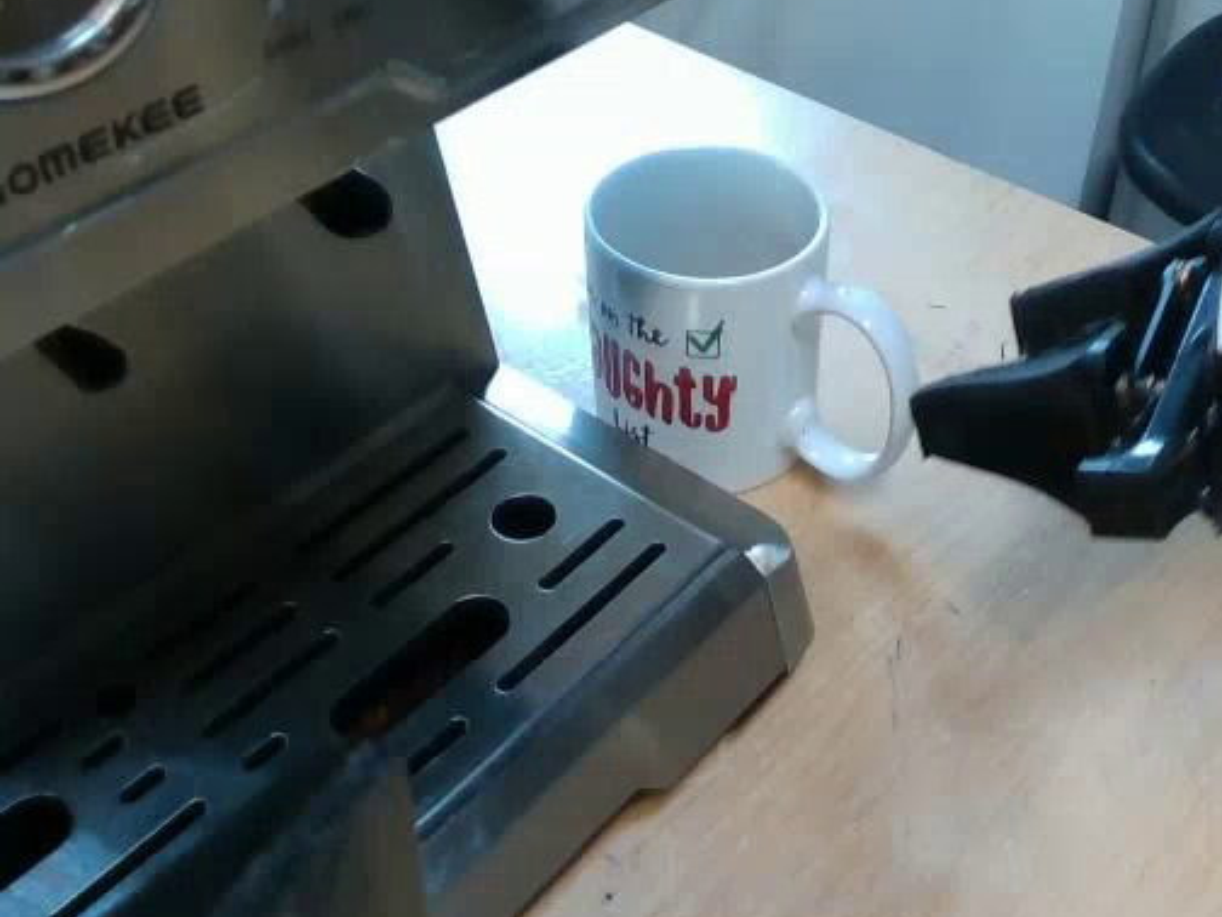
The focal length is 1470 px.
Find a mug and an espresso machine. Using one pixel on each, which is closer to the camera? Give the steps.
Mug: at (704, 323), depth: about 46.2 cm
Espresso machine: at (221, 367), depth: about 38.5 cm
Depths: 38.5 < 46.2
Closer: espresso machine
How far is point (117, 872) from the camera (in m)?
0.341
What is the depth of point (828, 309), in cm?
47.0
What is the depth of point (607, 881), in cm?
40.7
